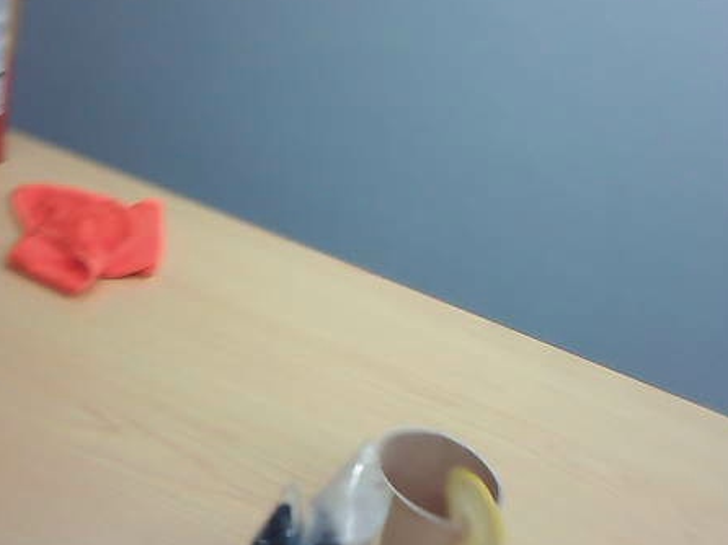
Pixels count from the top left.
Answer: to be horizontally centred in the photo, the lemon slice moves left.
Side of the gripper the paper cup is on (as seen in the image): right
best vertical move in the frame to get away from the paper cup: up
